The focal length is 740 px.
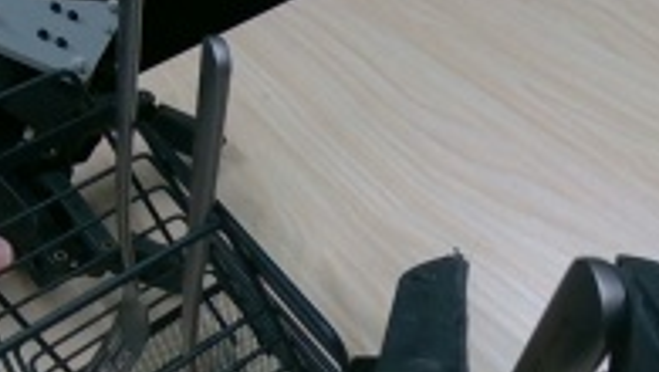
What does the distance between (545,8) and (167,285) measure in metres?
0.306

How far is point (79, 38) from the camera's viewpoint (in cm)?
34.4

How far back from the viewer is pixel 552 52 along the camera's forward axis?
17.99 inches

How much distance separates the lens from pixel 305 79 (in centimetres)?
49.3

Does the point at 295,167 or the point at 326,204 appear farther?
the point at 295,167

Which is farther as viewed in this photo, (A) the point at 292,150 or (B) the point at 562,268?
(A) the point at 292,150

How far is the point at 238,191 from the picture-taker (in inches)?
17.01

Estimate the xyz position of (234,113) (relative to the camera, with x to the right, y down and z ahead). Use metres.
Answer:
(-0.056, -0.044, 0.485)

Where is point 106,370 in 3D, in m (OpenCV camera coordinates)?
(-0.092, 0.079, 0.328)

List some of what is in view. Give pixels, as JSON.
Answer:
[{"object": "basket", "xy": [15, 353]}, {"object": "handle", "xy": [555, 360]}]

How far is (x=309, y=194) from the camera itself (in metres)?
0.414

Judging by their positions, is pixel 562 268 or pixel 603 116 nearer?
pixel 562 268

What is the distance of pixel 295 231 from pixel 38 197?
0.118 m

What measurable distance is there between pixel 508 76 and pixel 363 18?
0.127 m

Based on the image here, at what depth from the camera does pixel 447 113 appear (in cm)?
43.7

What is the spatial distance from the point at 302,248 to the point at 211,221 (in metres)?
0.196

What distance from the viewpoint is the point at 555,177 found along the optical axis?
1.242ft

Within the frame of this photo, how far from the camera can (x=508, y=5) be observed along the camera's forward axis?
505 millimetres
